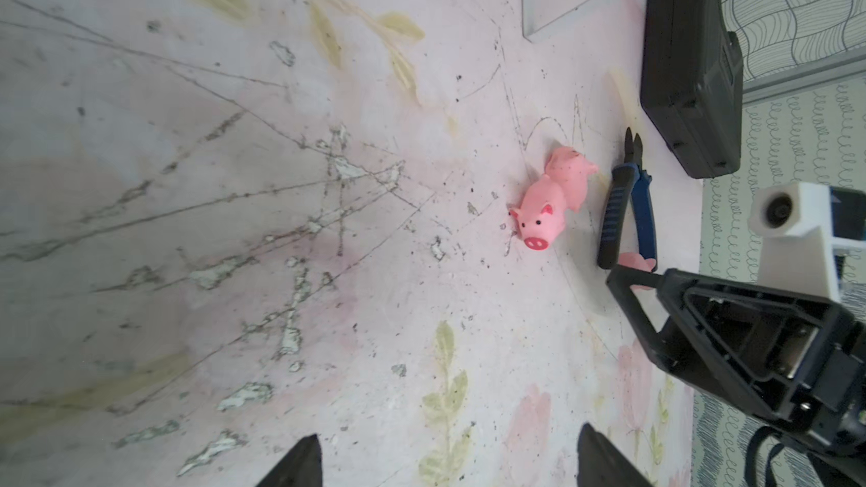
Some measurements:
Measured in the wrist cam image, the pig at (x=556, y=193)'s vertical distance from the end effector's aim line is 2 cm up.
Projected onto the approach axis, the distance from the fingertips to the pig at (x=556, y=193) comes to 16 cm.
With respect to the gripper tips, the lateral displacement of the pig at (x=556, y=193) is 7 cm right.
